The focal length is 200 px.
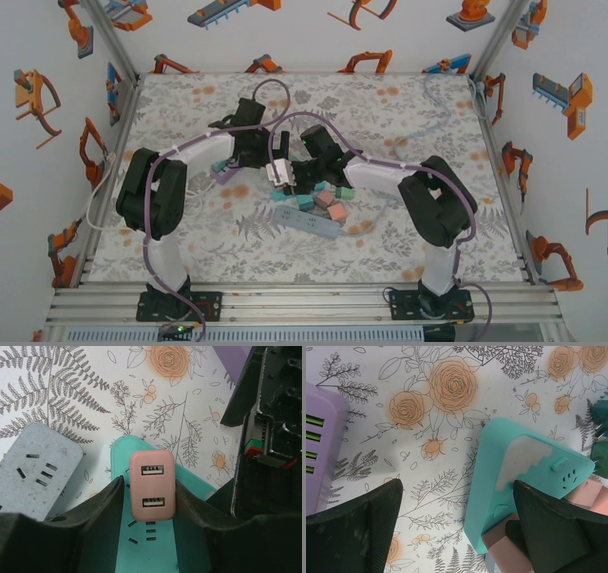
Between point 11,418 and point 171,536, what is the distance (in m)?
0.158

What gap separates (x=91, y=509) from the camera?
8.6 centimetres

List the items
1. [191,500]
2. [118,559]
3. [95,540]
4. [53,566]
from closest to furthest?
[53,566] → [95,540] → [191,500] → [118,559]

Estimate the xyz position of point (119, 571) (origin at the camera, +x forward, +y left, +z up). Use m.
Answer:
(0.153, 0.024, -0.085)

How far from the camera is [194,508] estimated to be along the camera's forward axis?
90 millimetres

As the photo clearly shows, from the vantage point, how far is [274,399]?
0.304 feet

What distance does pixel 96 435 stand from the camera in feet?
0.590

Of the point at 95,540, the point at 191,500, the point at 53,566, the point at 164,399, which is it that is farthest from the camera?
the point at 164,399

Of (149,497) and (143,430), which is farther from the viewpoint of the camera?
(143,430)

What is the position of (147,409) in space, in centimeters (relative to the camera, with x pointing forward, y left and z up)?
(19.5, 0.3, 4.8)

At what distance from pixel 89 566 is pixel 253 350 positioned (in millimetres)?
165

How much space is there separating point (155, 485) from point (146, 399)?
108 millimetres

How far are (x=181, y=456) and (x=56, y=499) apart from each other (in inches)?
4.78

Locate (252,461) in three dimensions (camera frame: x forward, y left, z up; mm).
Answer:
(92, -46, -1)

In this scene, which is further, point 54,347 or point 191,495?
point 54,347

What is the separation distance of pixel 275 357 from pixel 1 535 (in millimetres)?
137

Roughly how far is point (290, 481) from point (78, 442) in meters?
0.153

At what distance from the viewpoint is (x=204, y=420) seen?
0.215m

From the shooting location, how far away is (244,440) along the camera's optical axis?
0.097m

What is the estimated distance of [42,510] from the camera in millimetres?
142

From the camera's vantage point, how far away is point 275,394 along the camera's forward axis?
0.096 m

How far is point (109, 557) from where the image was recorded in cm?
9.6

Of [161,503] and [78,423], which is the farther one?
[78,423]
